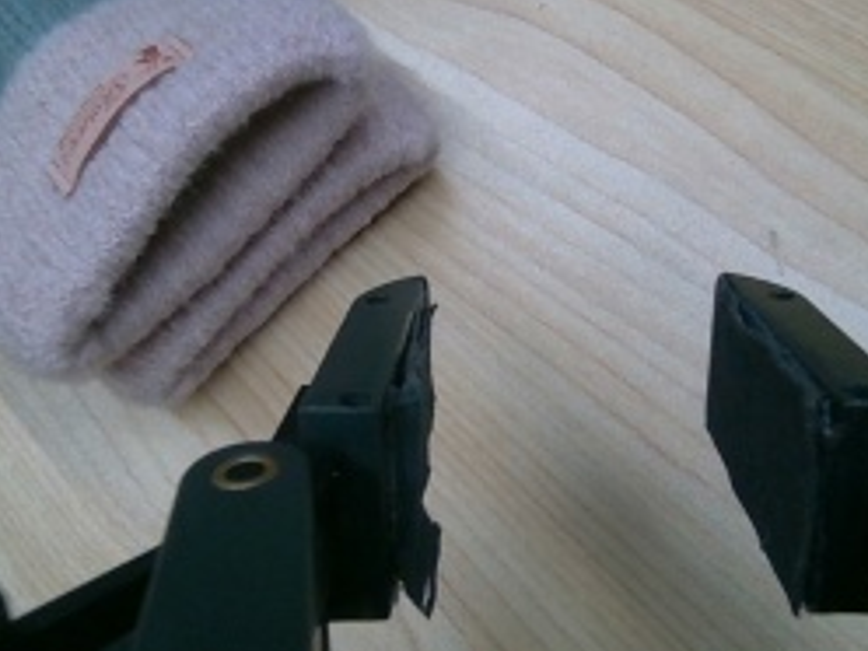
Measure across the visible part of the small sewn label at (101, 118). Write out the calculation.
Actual size ≈ 2.9 cm
Endpoints: (54, 176), (169, 39)
Size in pixels = √((169 − 54)² + (176 − 39)²) = 179 px
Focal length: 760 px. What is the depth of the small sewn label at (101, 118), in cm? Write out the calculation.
Distance from the camera = focal length × actual size / size in pixels = 760 × 2.9 / 179 = 12.3 cm
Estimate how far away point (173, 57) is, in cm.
12.6
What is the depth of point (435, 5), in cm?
18.1
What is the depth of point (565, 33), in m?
0.176
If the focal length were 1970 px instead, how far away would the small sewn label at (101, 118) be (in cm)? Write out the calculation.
Distance from the camera = focal length × actual size / size in pixels = 1970 × 2.9 / 179 = 31.9 cm
